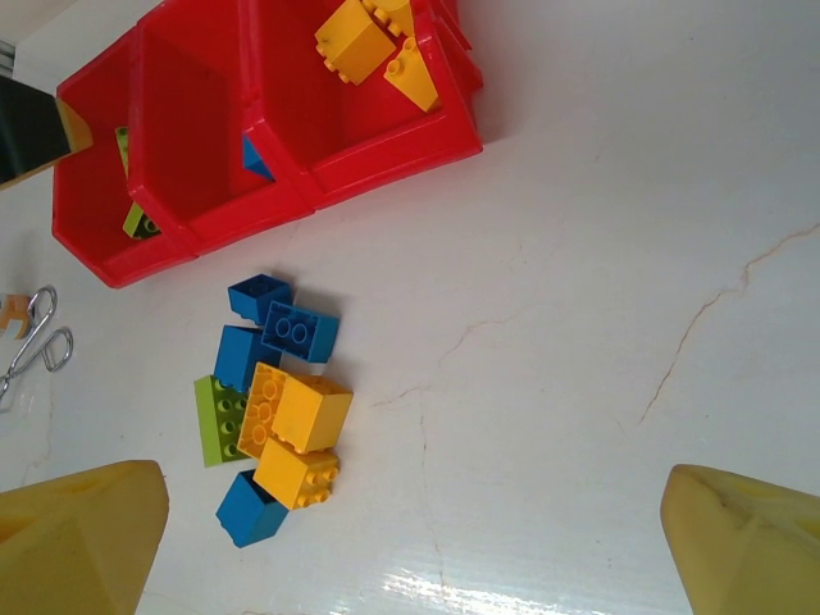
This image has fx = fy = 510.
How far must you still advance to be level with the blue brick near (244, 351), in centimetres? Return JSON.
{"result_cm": 22.7}
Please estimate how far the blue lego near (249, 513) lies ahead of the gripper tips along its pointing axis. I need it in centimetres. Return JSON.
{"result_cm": 16.2}
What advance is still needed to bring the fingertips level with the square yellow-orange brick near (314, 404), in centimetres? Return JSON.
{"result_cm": 18.1}
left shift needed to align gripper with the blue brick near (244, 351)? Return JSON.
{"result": true}
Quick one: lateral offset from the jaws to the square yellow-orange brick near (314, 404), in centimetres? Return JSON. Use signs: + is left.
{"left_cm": 6.0}
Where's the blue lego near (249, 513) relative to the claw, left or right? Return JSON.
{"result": "left"}
